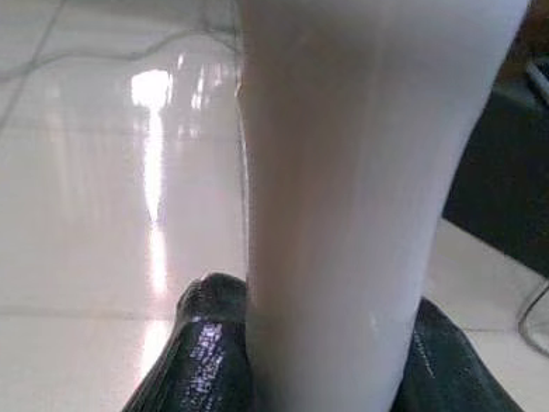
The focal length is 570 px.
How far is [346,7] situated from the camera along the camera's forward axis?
71 millimetres

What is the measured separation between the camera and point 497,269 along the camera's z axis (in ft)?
3.512

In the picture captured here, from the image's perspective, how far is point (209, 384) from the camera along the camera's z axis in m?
0.058

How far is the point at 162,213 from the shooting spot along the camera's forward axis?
1.050 m

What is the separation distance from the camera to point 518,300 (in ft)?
3.329

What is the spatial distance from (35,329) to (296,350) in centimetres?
86.3

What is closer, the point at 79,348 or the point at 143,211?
the point at 79,348

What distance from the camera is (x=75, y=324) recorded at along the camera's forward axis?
845 millimetres

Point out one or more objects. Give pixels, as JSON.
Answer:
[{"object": "broom handle", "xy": [355, 197]}]

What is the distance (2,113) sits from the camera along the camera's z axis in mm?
1205

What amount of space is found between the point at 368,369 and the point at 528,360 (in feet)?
3.171

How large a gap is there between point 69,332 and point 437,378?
852 millimetres

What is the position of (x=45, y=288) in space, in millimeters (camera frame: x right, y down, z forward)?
(-361, 131, 884)

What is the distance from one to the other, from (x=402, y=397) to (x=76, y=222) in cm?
99.9

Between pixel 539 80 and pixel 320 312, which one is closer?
pixel 320 312

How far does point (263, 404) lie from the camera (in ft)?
0.214

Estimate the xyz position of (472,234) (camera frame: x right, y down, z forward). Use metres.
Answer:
(0.388, 0.058, 1.136)

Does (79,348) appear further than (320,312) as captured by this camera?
Yes
